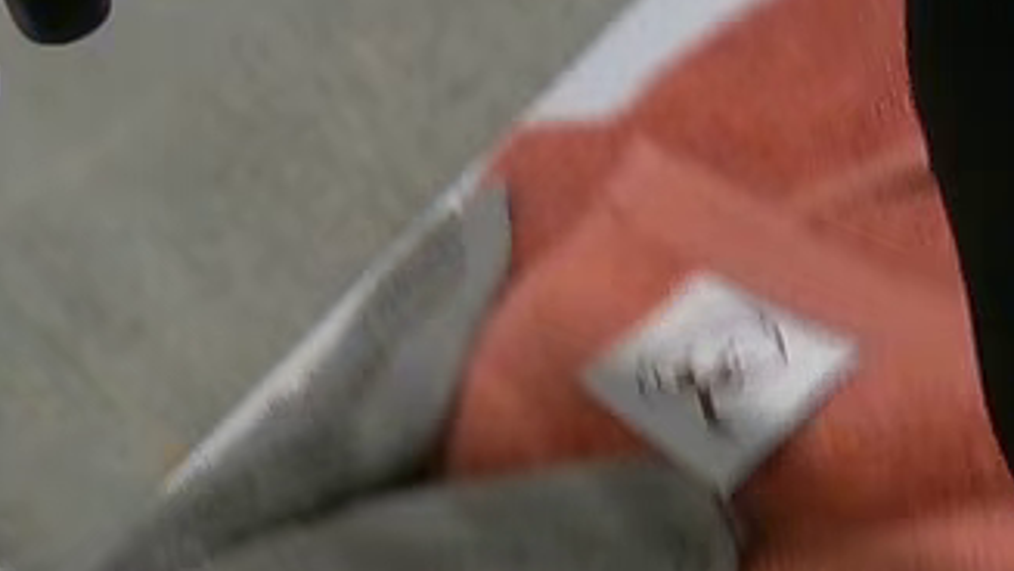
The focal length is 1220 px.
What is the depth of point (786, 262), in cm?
22.4
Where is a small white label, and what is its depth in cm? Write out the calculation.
Position in the image: (720, 373)
Edge pixels: (656, 446), (771, 304)
Apparent span = √((771 - 656)² + (446 - 304)²) = 183 px
Real span ≈ 3.4 cm
Distance from the camera = focal length × real span / apparent span = 1220 × 3.4 / 183 = 22.7 cm
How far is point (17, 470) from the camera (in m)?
0.532
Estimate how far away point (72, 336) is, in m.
0.523
